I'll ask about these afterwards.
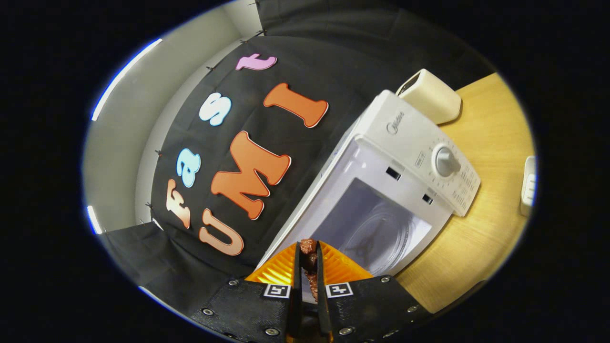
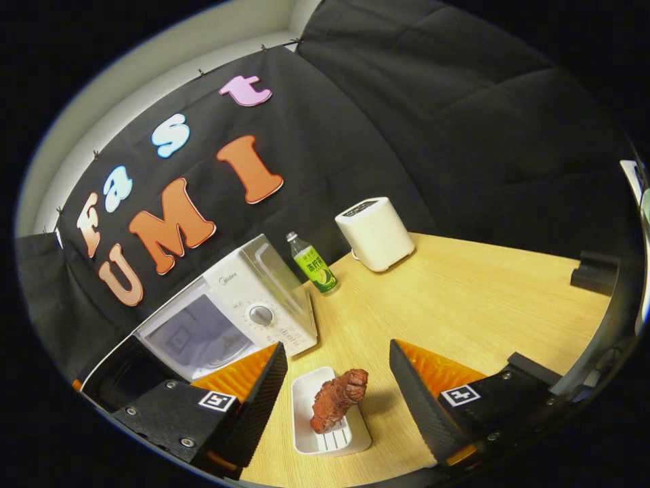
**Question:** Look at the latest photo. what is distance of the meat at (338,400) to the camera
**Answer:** Approx. 148 mm.

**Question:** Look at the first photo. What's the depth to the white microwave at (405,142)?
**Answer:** Approx. 135 mm.

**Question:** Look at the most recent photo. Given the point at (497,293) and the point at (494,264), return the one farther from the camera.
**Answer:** The point at (494,264).

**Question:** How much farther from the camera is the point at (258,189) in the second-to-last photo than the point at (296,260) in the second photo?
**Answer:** 117 mm.

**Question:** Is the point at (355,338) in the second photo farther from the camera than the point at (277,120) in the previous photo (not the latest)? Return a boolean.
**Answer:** False

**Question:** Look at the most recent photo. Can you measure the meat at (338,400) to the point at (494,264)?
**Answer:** Approx. 325 mm.

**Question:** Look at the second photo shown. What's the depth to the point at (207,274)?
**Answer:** Approx. 310 mm.

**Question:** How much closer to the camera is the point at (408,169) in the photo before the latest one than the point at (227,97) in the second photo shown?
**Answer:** 574 mm.

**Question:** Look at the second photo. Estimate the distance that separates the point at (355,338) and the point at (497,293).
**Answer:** Approx. 240 mm.

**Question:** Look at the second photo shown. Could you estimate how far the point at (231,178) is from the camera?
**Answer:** Approx. 776 mm.

